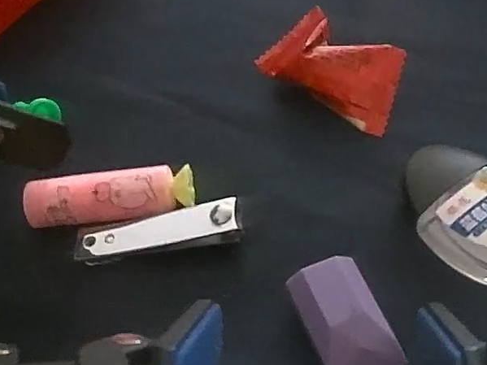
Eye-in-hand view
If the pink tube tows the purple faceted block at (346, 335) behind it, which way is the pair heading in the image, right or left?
left
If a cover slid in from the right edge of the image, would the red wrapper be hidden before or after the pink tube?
before
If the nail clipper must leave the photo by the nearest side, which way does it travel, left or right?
left
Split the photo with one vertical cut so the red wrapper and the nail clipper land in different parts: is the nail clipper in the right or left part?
left
